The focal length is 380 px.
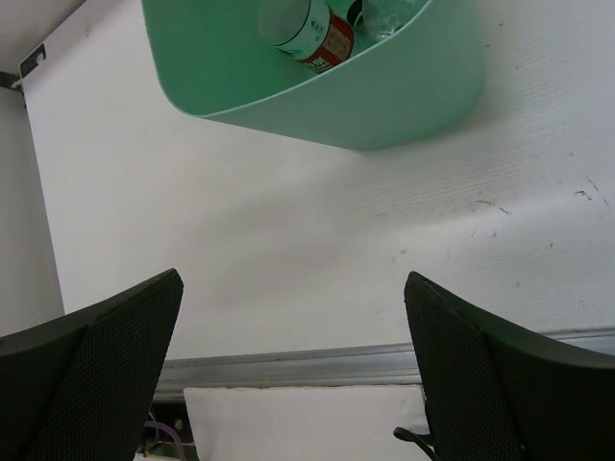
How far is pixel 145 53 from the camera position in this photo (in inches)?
25.26

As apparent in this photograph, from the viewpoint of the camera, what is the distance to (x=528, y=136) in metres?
0.37

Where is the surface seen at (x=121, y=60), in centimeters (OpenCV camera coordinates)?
(-33.7, -31.9, 67.4)

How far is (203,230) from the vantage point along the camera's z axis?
601mm

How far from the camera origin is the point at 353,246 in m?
0.47

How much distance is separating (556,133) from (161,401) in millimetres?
713

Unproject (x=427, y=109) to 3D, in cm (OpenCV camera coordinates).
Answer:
(10.1, -10.8, 31.9)

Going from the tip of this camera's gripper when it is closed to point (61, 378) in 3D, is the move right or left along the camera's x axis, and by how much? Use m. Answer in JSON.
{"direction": "left", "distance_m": 0.046}

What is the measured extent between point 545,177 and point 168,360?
631 mm

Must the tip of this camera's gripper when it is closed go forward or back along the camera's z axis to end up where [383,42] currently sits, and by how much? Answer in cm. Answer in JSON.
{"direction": "forward", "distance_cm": 3.1}

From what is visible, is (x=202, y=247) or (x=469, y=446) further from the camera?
(x=202, y=247)

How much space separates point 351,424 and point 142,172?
0.53 m

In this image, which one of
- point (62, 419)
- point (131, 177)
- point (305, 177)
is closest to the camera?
point (62, 419)

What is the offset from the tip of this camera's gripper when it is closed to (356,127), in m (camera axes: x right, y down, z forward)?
(0.048, -0.109, 0.171)

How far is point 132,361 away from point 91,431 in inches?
0.87

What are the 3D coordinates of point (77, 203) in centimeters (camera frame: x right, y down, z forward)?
(-47.9, -6.9, 77.4)

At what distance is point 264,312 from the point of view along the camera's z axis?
21.64 inches

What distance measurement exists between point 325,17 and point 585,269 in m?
0.34

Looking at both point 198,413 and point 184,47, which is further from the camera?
point 198,413

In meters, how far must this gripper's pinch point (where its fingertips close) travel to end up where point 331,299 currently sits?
0.35

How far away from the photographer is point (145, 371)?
0.388 ft

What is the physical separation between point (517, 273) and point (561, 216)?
0.07 metres

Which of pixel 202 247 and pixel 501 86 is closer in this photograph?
pixel 501 86

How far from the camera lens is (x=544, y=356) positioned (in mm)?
69

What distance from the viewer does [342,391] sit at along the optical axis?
489 millimetres

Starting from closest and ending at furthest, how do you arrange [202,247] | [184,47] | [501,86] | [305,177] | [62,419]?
1. [62,419]
2. [184,47]
3. [501,86]
4. [305,177]
5. [202,247]

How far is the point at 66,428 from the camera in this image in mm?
81
